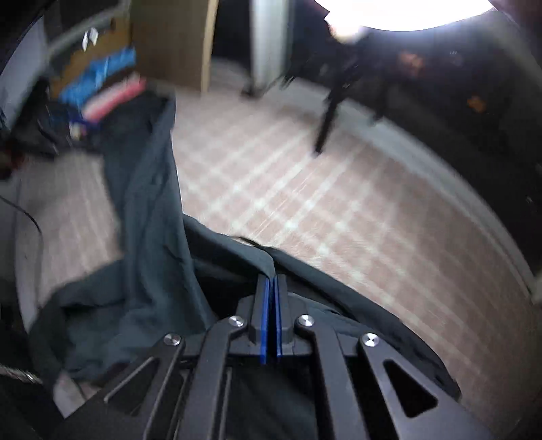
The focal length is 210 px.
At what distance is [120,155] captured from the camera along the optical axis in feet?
0.855

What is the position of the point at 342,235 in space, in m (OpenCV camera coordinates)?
(0.074, 0.009, 0.204)

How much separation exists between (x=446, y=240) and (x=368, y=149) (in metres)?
0.170

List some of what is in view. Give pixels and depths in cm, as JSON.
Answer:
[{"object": "garment", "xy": [146, 237], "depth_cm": 18.6}]

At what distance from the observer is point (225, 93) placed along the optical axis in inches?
13.75

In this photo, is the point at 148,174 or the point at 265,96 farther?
the point at 265,96

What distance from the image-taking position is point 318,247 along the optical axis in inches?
7.74

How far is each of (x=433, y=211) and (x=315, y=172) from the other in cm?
17.2

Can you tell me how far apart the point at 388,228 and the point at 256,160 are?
17.5 centimetres

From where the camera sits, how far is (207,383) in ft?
0.143

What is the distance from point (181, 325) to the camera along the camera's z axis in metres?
0.150

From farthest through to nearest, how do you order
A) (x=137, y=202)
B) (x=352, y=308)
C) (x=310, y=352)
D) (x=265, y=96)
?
1. (x=265, y=96)
2. (x=137, y=202)
3. (x=352, y=308)
4. (x=310, y=352)

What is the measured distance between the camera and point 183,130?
287 millimetres

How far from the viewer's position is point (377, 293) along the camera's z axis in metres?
0.173

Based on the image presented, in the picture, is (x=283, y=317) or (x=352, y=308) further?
(x=352, y=308)

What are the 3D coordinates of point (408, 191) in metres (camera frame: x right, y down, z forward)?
(0.185, -0.047, 0.232)

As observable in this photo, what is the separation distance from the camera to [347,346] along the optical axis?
0.063 m

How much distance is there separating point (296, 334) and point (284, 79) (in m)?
0.456
